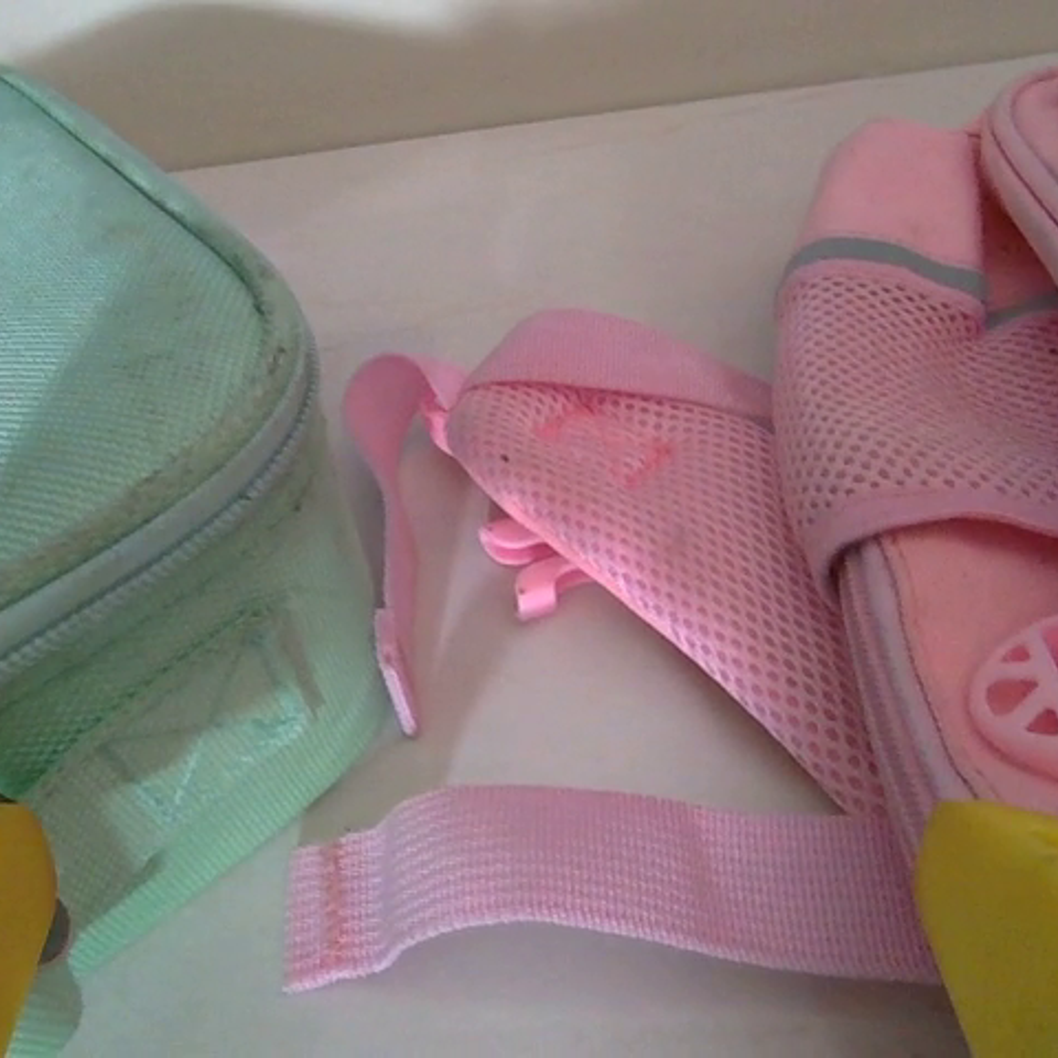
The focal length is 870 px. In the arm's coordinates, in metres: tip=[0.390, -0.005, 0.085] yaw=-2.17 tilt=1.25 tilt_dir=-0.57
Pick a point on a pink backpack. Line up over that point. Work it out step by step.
Pink backpack: at (902, 545)
Where the gripper would land: (532, 1032)
Error right in the image ≈ 0.074 m
Error up in the image ≈ 0.066 m
Image right, in the arm's axes = (cos(yaw), sin(yaw)) = (cos(-2.17), sin(-2.17)) = (-0.564, -0.826)
Image up, in the arm's axes = (-sin(yaw), cos(yaw)) = (0.826, -0.564)
Move = error right · image right + error up · image up = 0.074 · (-0.564, -0.826) + 0.066 · (0.826, -0.564) = (0.013, -0.098) m
New position = tip + move = (0.390, -0.005) + (0.013, -0.098) = (0.403, -0.103) m
Length of the move = √(0.013² + (-0.098)²) = 0.099 m
Lined up already (within 0.02 m)? 0.099 ≥ 0.02, so no
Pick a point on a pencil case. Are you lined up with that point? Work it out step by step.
Pencil case: at (65, 578)
Where the gripper would land: (532, 1032)
Error right in the image ≈ -0.052 m
Error up in the image ≈ 0.032 m
Image right, in the arm's axes = (cos(yaw), sin(yaw)) = (cos(-2.17), sin(-2.17)) = (-0.564, -0.826)
Image up, in the arm's axes = (-sin(yaw), cos(yaw)) = (0.826, -0.564)
Move = error right · image right + error up · image up = -0.052 · (-0.564, -0.826) + 0.032 · (0.826, -0.564) = (0.056, 0.025) m
New position = tip + move = (0.390, -0.005) + (0.056, 0.025) = (0.446, 0.020) m
Length of the move = √(0.056² + 0.025²) = 0.061 m
Lined up (within 0.02 m)? 0.061 ≥ 0.02, so no
